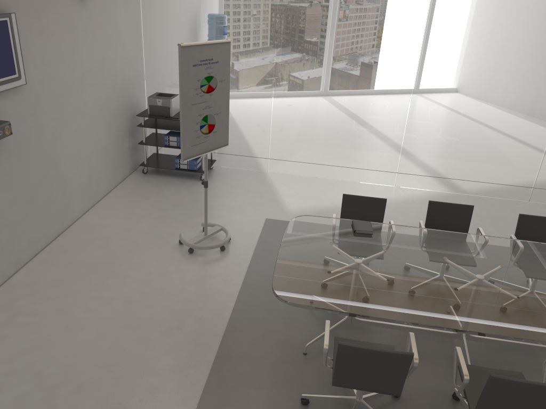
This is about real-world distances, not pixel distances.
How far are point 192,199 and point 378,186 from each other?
8.87 feet

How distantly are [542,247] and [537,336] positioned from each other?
131 centimetres

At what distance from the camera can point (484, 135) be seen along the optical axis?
642 cm

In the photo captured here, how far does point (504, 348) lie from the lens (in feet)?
12.8

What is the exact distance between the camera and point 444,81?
20.4ft

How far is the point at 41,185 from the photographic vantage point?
4669 mm

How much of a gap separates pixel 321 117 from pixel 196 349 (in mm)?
4007

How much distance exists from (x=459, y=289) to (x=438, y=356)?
0.73 meters

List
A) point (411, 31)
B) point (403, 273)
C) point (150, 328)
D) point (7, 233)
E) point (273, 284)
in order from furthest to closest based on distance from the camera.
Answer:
1. point (411, 31)
2. point (7, 233)
3. point (150, 328)
4. point (403, 273)
5. point (273, 284)

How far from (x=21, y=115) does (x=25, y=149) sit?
0.32 meters

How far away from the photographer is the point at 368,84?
20.9ft

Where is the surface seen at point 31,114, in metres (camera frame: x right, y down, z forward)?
(-2.24, -0.84, 4.39)

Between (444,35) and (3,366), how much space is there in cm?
587

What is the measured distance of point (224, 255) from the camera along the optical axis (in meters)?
4.93

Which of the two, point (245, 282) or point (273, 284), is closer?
point (273, 284)

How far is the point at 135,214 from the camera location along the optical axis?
5.64 m

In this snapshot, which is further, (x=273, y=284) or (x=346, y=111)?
(x=346, y=111)

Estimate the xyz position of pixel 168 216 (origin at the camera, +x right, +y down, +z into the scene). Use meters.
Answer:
(-1.24, 0.14, 5.64)

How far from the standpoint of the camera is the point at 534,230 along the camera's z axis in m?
4.41

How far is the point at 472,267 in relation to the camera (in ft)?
11.9

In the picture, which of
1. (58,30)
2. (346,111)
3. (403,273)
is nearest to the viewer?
(403,273)

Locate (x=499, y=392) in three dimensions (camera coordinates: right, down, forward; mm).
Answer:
(1229, 1020, 2567)

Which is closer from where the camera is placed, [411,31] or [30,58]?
[30,58]
